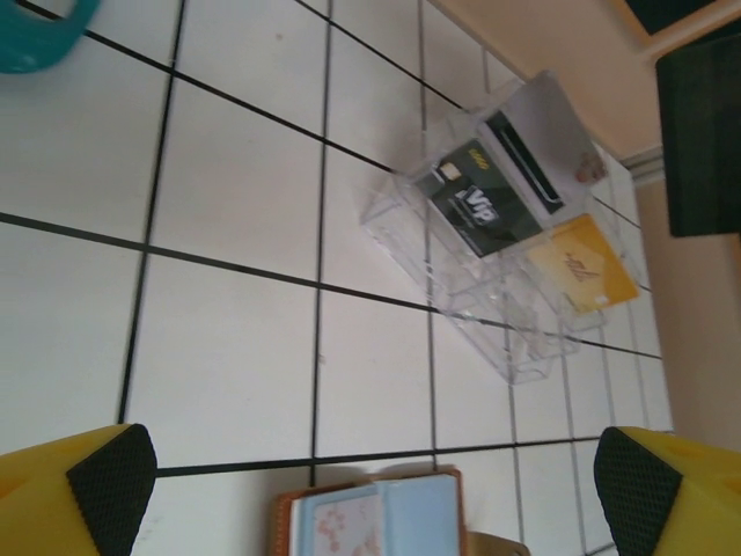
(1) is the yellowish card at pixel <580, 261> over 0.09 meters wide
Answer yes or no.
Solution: no
